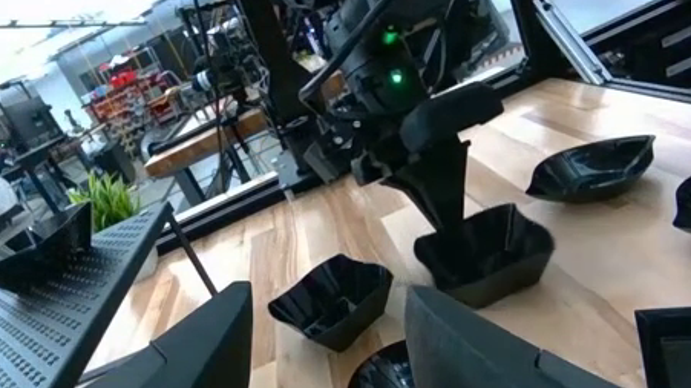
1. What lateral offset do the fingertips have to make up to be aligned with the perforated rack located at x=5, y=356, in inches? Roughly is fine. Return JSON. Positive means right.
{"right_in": -8}
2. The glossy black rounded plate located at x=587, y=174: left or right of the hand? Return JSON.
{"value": "right"}
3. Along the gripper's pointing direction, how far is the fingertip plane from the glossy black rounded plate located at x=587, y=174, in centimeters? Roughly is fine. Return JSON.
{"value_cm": 31}
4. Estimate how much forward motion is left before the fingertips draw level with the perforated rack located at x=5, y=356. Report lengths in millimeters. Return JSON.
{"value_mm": 177}
